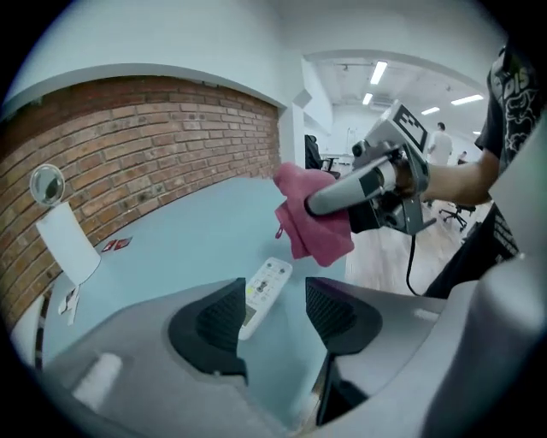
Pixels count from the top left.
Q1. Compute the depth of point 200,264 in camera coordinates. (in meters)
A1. Roughly 0.230 meters from the viewpoint.

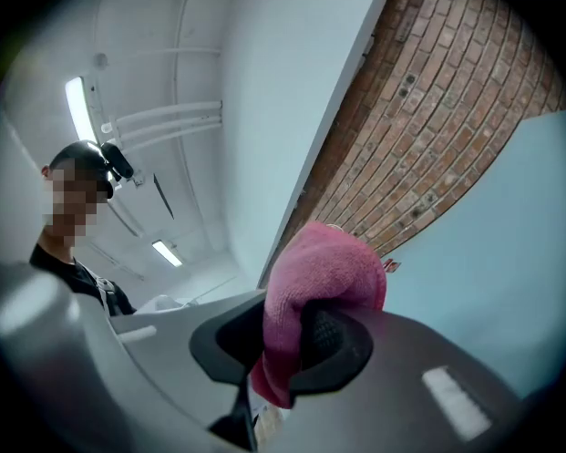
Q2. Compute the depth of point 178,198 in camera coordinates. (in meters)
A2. Roughly 2.150 meters from the viewpoint.

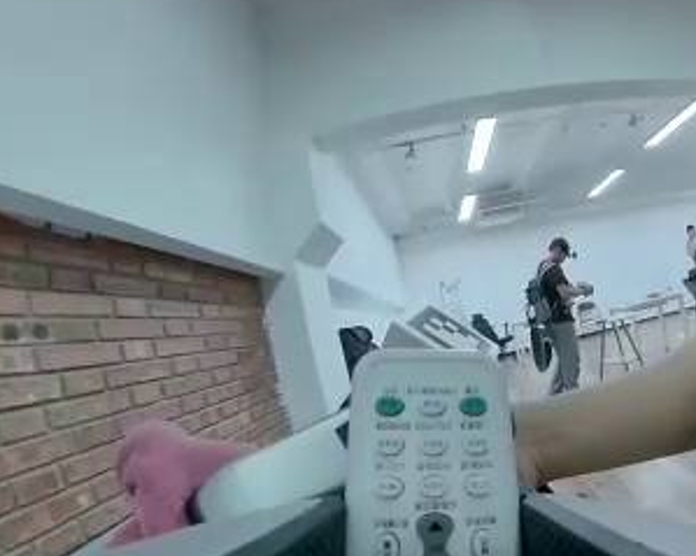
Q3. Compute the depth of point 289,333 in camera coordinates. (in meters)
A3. Roughly 1.601 meters from the viewpoint.

